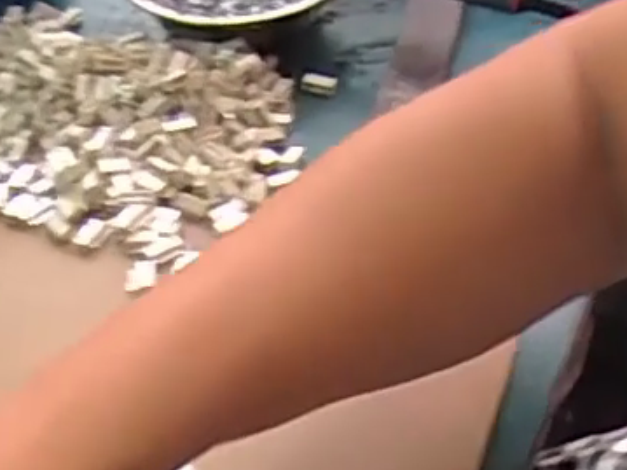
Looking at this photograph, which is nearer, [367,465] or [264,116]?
[367,465]

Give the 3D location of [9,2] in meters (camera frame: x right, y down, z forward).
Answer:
(-0.184, -0.140, 0.581)

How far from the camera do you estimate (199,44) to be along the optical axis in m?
0.51

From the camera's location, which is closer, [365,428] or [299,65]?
[365,428]

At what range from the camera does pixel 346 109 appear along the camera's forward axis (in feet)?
1.69

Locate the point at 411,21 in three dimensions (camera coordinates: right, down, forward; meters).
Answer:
(0.051, -0.112, 0.519)

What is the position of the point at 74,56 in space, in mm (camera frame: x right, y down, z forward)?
(-124, -92, 502)

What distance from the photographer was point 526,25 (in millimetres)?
546

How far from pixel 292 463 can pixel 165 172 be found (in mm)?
165

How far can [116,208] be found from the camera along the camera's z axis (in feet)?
1.47

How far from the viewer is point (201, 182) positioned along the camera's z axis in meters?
0.46

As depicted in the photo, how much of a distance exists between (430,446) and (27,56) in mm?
292

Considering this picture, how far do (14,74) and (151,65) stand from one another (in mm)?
73

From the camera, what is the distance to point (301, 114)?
0.50 meters

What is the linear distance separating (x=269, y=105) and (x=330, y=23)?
90mm

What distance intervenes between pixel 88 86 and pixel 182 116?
0.05 metres

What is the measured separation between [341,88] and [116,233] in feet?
0.50

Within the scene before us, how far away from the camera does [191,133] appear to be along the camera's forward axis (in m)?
0.48

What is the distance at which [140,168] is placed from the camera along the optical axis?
1.504 ft

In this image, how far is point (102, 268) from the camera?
1.415ft
